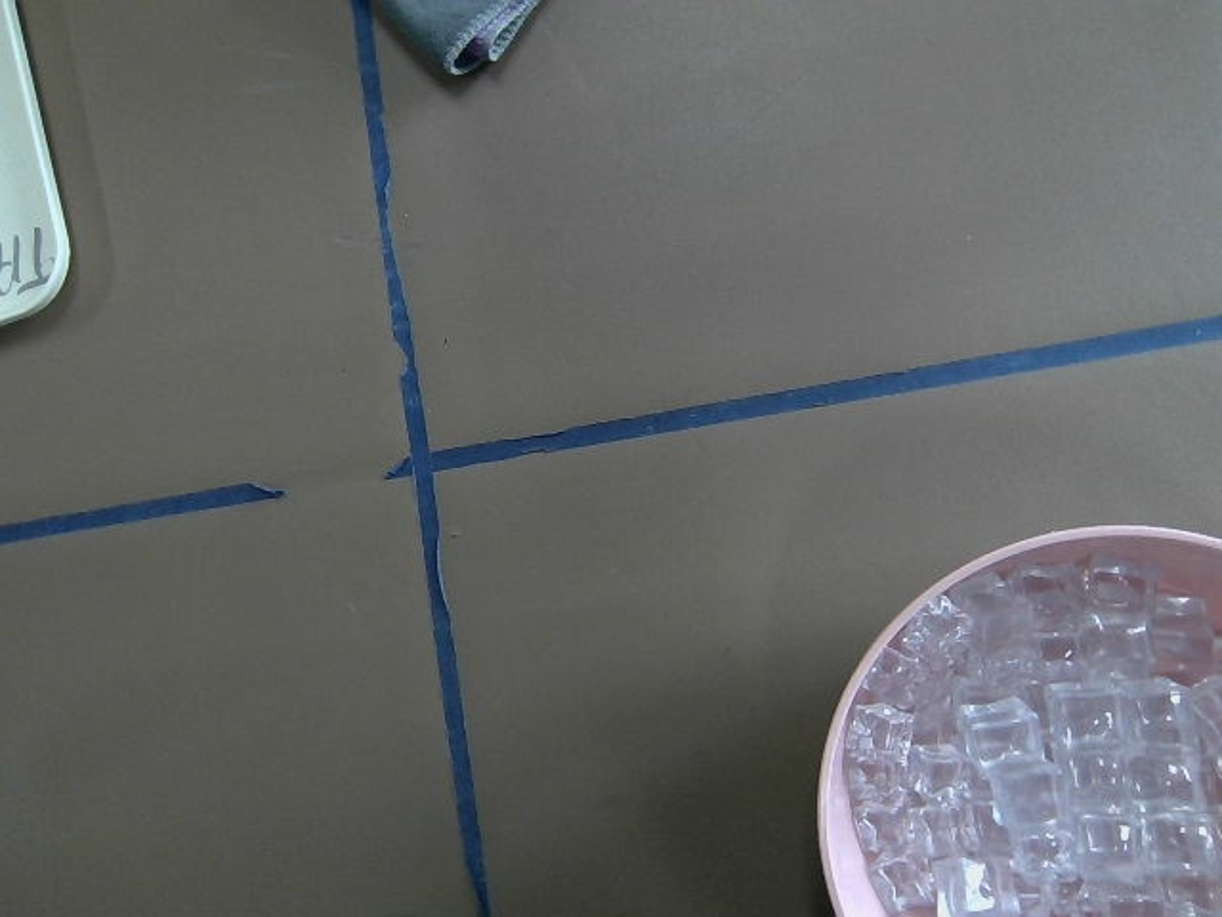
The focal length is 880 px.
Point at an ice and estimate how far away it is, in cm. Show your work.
Position in the image: (974, 887)
Edges: (938, 887), (1014, 887)
Apparent span = 1014 - 938 = 76 px
True span ≈ 2.8 cm
Depth = focal length × true span / apparent span = 880 × 2.8 / 76 = 32.4 cm
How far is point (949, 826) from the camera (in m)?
0.344
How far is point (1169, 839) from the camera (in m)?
0.326
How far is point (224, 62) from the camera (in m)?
0.461
